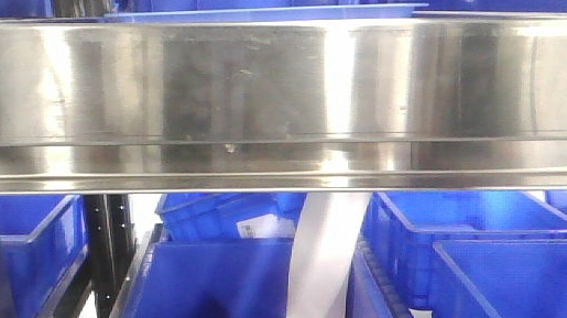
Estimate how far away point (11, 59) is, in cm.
30.6
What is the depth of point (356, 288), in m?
0.863
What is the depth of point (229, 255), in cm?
92.5
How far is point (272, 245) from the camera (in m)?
0.931
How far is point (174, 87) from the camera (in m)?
0.308
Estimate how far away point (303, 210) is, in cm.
93.5
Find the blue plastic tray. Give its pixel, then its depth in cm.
(358, 9), 53.8 cm
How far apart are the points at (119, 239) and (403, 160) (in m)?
1.033
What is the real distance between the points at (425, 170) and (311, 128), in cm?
9.1
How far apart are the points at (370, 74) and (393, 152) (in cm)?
6.5
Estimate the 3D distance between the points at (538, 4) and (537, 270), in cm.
53.4
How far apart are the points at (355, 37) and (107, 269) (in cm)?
111.8
